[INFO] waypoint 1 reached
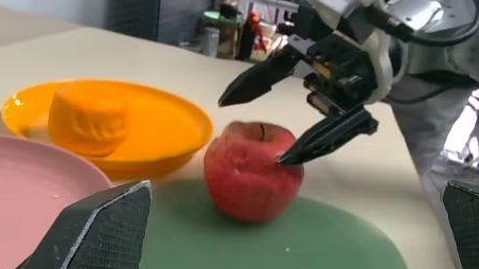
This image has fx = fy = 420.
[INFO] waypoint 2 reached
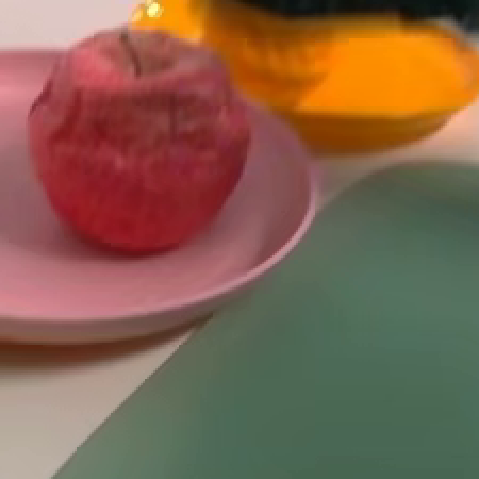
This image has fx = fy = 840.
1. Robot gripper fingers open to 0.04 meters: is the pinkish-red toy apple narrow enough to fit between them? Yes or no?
no
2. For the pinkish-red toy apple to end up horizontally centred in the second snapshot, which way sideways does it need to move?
right
